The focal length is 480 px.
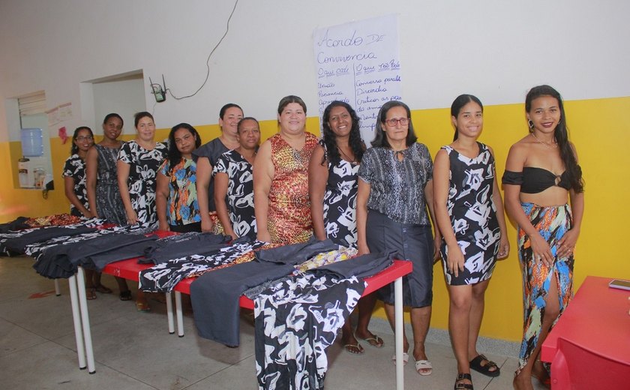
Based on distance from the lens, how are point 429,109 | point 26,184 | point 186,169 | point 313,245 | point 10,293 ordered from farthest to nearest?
1. point 26,184
2. point 10,293
3. point 186,169
4. point 429,109
5. point 313,245

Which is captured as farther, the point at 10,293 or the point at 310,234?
the point at 10,293

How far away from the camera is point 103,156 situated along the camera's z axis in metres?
4.41

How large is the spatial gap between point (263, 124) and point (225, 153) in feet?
2.35

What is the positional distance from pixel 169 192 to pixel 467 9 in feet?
8.44

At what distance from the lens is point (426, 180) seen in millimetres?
2771

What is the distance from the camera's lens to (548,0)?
2.61 metres

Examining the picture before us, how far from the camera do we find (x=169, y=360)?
3.26 m

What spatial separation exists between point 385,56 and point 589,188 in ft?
4.86

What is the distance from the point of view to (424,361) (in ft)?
9.45

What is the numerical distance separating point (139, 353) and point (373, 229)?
1.92 metres

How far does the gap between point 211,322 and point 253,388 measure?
0.96m

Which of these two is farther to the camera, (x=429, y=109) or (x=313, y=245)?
(x=429, y=109)

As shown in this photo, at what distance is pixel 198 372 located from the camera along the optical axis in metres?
3.06

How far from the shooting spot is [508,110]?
2.81 meters

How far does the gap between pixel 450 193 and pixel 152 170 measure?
2.66 metres

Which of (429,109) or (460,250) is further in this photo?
(429,109)

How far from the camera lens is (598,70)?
2.52 m

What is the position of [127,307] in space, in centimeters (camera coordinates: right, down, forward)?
(-171, 103, 439)

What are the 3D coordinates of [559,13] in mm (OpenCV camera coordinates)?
(1318, -979, 2588)

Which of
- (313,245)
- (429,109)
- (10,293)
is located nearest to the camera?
(313,245)

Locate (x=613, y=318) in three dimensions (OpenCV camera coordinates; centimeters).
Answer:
(110, 46, 178)

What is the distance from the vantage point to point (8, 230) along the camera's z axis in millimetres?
3625
